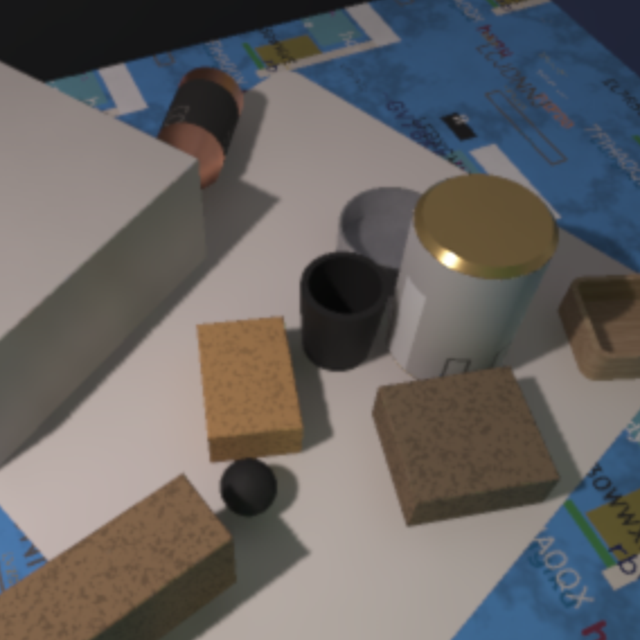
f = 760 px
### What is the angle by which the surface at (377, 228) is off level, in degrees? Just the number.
0

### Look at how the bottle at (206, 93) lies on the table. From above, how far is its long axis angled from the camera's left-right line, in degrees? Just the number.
81

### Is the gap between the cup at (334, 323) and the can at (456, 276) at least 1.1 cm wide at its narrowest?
No

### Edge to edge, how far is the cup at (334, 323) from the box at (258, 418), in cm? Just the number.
1.0

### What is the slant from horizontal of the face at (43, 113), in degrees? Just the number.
0

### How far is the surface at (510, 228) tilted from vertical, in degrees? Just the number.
90

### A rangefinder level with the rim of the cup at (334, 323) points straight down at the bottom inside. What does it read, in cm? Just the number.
5.3

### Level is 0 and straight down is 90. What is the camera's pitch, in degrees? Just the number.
53

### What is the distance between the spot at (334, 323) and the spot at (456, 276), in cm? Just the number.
7.4

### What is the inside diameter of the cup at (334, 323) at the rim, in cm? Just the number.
4.2

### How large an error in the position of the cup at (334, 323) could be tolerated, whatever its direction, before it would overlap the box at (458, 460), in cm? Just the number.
3.0

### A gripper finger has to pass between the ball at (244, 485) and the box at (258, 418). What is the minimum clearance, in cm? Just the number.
0.9

